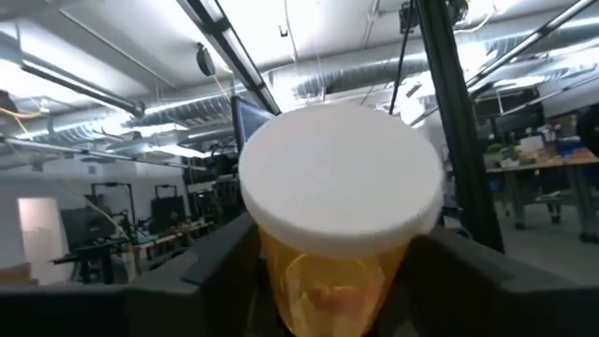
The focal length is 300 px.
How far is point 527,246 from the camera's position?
139.76 inches

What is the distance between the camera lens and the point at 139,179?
4980mm

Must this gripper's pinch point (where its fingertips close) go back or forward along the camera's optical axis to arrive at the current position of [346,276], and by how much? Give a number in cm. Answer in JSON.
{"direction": "back", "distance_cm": 2.6}

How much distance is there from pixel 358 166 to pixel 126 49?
395.0 centimetres

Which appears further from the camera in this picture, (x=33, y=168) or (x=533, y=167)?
(x=33, y=168)

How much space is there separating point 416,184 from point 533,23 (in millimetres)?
5092

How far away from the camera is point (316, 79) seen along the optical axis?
4082 mm

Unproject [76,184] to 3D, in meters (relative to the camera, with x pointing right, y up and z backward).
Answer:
(-3.404, -0.207, -4.520)

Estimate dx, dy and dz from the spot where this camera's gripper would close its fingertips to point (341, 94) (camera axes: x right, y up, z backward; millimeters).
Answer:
(613, 1249, -4726)

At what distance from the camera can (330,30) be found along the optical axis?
3.43m

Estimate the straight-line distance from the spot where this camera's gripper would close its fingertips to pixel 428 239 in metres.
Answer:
0.04

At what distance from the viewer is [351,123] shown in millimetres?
88

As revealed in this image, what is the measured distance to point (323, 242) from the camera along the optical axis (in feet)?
0.23

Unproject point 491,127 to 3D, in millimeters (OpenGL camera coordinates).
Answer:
(3095, 708, -4903)

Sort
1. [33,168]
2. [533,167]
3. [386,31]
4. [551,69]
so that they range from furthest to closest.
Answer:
[551,69] → [33,168] → [533,167] → [386,31]

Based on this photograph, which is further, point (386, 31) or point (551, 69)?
point (551, 69)

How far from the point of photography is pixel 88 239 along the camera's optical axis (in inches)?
147.54

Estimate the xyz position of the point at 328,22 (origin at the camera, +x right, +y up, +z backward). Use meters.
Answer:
(0.294, 1.619, -3.294)

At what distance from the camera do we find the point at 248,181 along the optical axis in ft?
0.25

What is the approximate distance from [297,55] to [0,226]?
4.40 metres

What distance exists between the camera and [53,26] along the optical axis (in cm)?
278.7

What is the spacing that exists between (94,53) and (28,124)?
1.84 metres

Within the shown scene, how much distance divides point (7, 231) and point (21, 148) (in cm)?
114.4

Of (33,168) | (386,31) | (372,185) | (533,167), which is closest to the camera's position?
(372,185)

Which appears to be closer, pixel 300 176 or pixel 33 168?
pixel 300 176

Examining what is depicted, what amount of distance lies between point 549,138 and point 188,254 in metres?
5.12

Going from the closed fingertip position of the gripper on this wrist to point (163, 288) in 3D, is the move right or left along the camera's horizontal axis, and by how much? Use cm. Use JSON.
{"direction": "left", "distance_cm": 3.5}
